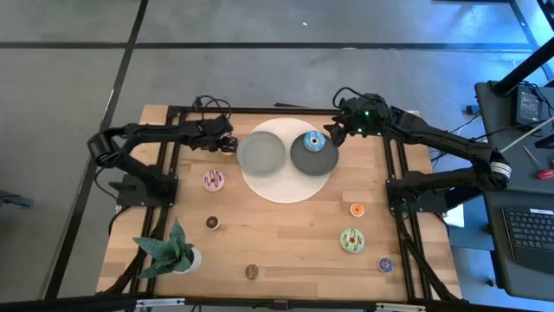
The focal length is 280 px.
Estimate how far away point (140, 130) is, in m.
0.717
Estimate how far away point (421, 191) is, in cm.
90.4
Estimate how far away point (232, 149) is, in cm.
100.9
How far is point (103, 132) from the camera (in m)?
0.708
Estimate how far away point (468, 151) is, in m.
0.666
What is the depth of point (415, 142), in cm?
72.9
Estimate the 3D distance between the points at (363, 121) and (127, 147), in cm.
64.4
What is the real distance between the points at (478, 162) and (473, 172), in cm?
7.9
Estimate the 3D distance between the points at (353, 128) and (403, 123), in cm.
14.9
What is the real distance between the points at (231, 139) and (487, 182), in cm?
77.6
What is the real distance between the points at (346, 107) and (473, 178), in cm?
38.1
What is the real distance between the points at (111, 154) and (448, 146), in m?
0.840
